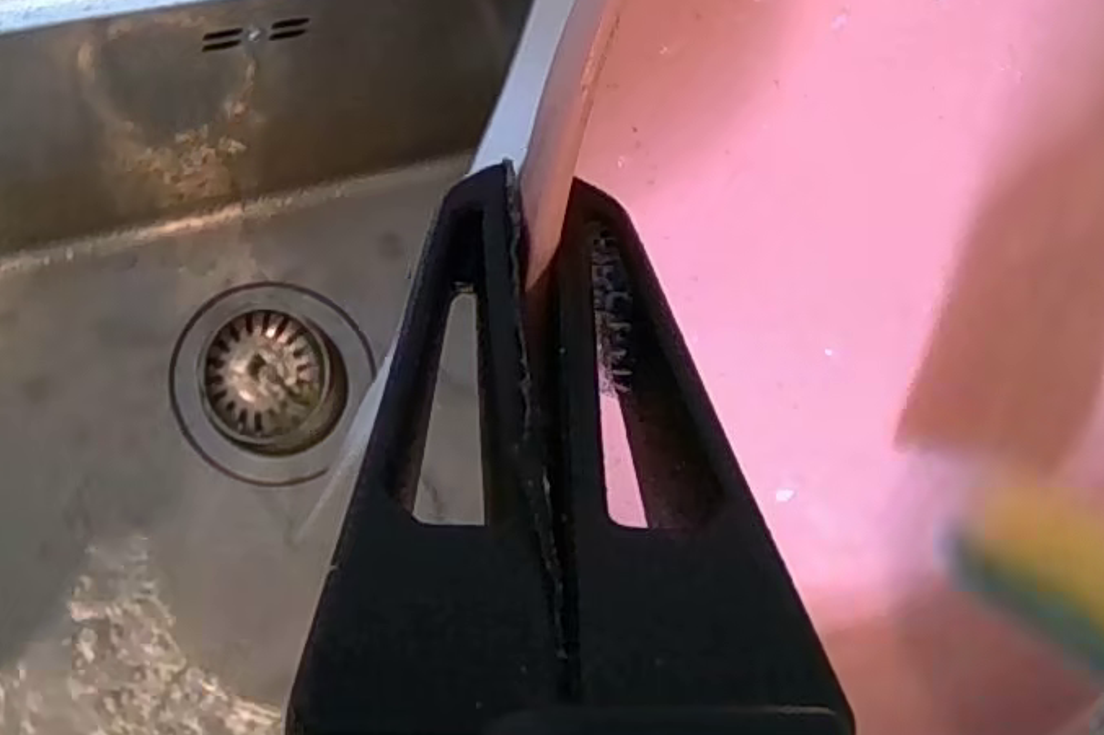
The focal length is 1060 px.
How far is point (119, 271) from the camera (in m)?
0.61
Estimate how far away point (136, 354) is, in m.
0.60
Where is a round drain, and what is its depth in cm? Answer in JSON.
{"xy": [269, 359], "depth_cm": 62.0}
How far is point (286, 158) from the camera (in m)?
0.62
